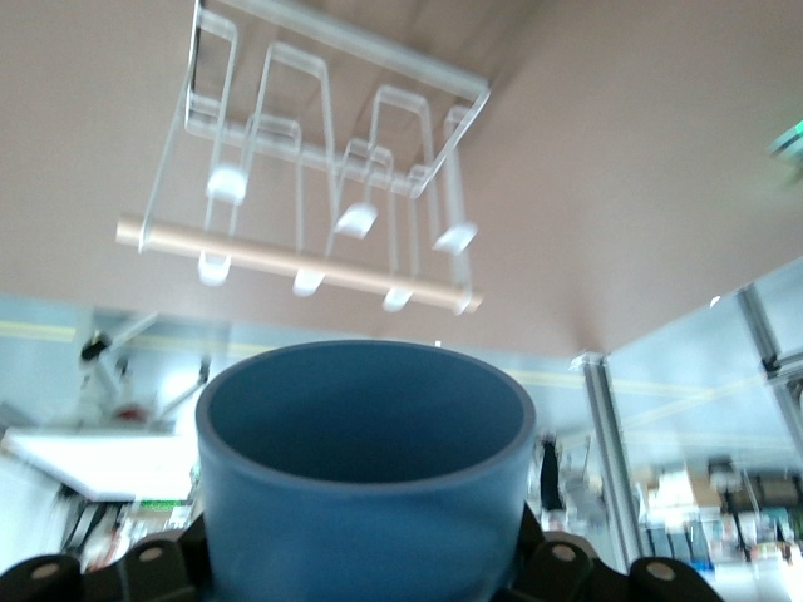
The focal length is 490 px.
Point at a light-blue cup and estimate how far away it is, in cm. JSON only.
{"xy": [365, 465], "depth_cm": 14.8}
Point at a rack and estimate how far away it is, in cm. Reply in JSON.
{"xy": [320, 151], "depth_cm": 45.7}
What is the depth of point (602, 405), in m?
0.931
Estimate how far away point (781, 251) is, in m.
0.653
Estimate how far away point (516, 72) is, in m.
0.392
